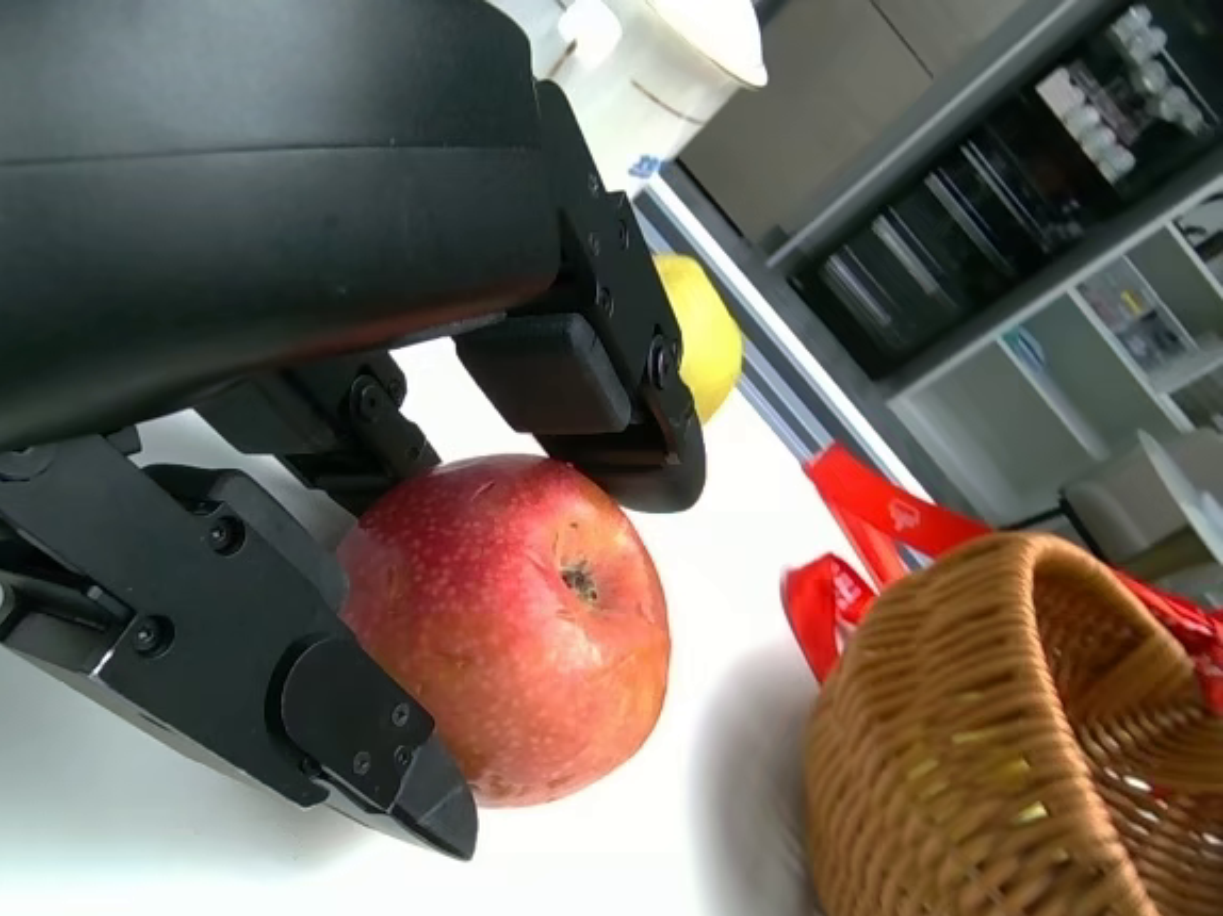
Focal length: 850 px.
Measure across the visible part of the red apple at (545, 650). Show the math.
True size ≈ 6.1 cm
Edge pixels: (418, 479), (627, 759)
Size in the image = sqrt((627 - 418)^2 + (759 - 479)^2) = 349 px
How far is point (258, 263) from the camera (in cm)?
6.5
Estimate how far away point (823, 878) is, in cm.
21.5
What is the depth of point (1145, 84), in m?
2.774
